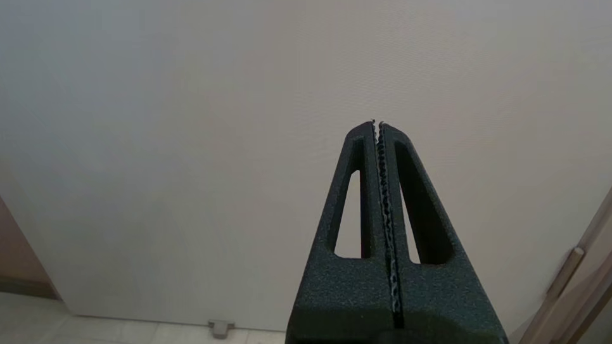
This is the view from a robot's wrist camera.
Question: what is distance between the surface at (294, 132) and the surface at (74, 270)
Answer: 50.6 cm

Question: Where along the depth axis is the surface at (74, 270), counting from the camera?
Answer: 73.3 cm

Question: Which is nearest the camera out of the surface at (204, 181) and the surface at (80, 329)?
Answer: The surface at (204, 181)

Question: By how much does the camera's distance to the surface at (267, 208) exceed its distance to the surface at (67, 20)?
Answer: 17.9 cm

Question: So how far away from us is the surface at (294, 132) in this picture?
Answer: 47.9 cm

